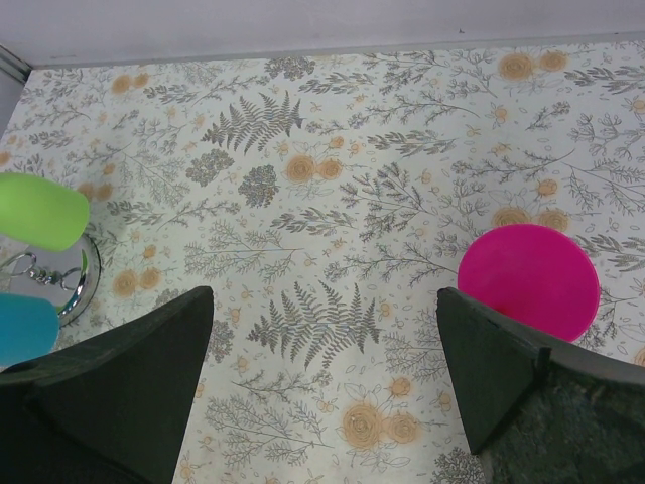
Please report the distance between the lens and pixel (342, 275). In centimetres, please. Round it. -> About 46 cm from the camera.
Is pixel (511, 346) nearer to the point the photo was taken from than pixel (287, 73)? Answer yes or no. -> yes
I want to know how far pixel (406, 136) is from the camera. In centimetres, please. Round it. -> Its depth is about 49 cm.
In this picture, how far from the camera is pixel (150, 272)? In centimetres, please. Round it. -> Roughly 54 cm.
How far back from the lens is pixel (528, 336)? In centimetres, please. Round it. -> Maybe 9 cm.
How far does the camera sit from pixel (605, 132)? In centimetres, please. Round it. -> It's 43 cm away.
